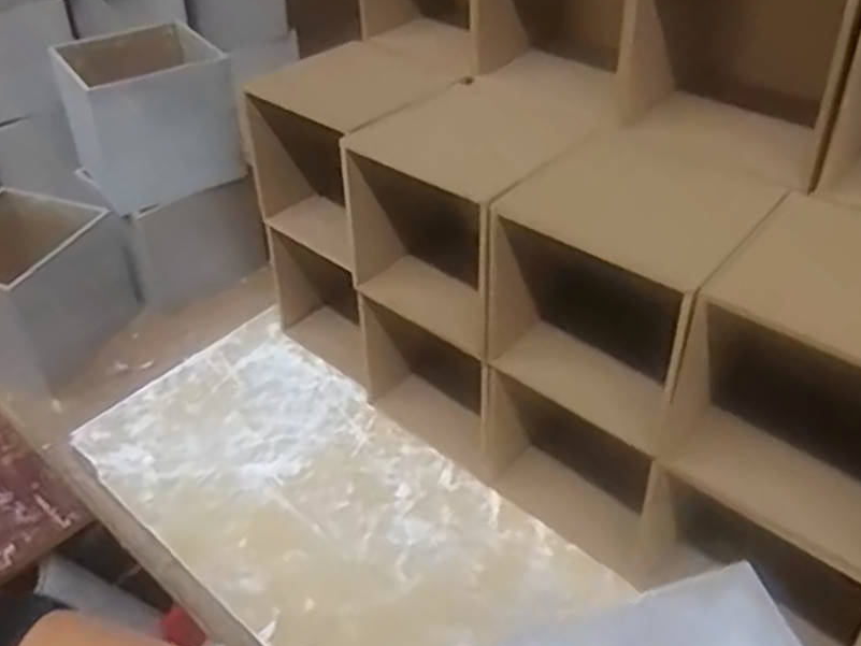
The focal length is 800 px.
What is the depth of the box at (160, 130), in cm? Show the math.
Edge pixels: (131, 29), (180, 199)
True size ≈ 15.1 cm
Size in pixels = √((180 - 131)² + (199 - 29)²) = 177 px
Distance = focal length · true size / size in pixels = 800 · 15.1 / 177 = 68.2 cm
